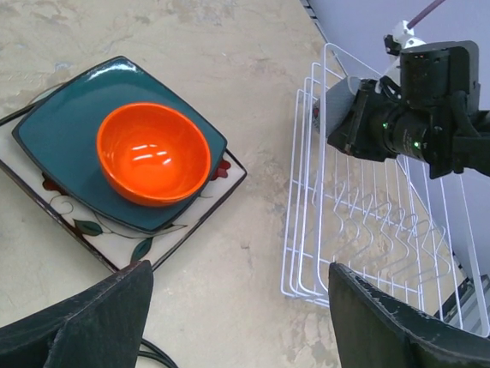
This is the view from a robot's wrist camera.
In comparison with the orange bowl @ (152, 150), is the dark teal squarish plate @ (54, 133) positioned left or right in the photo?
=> left
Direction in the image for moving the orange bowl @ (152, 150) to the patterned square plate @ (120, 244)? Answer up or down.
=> down
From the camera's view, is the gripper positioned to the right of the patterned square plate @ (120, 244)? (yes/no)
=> yes
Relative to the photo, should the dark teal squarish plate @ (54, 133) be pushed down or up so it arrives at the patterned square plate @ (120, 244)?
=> down
